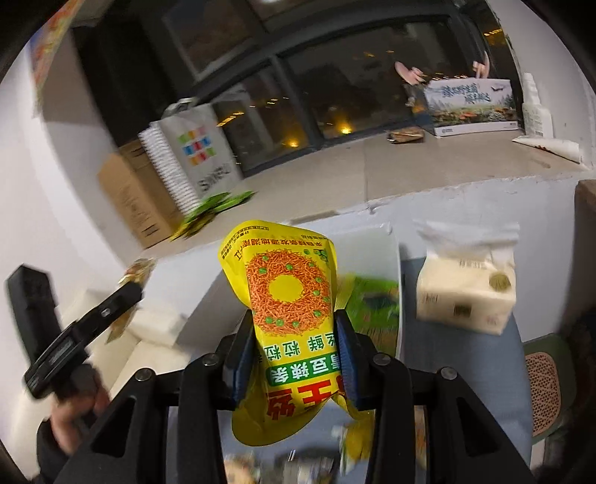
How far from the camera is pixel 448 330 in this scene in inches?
9.48

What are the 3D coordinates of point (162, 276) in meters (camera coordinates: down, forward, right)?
(0.060, 0.657, -0.428)

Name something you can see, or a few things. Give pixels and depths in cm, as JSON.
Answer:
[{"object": "yellow spicy-strip pouch", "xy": [287, 309], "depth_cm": 9.9}, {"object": "tissue pack", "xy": [465, 293], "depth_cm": 19.9}]

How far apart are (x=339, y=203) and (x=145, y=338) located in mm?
1200

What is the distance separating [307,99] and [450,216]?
0.682m

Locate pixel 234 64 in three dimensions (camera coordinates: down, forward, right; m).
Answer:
(-0.734, 0.619, -0.224)

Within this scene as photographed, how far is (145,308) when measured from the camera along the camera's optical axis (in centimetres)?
93.5

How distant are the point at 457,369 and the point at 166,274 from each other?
74.5 centimetres

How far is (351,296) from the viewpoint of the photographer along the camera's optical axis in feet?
0.900

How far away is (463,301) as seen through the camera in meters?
0.205

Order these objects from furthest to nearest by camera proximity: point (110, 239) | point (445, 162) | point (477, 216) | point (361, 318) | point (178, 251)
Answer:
point (110, 239) → point (178, 251) → point (445, 162) → point (477, 216) → point (361, 318)

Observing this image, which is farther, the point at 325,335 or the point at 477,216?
the point at 477,216

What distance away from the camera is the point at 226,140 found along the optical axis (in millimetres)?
868

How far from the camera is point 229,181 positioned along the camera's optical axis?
0.888 metres

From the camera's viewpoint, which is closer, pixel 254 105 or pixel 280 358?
pixel 280 358

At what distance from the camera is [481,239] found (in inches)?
6.78

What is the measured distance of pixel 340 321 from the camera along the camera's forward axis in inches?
4.05

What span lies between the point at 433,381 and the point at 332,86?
875mm
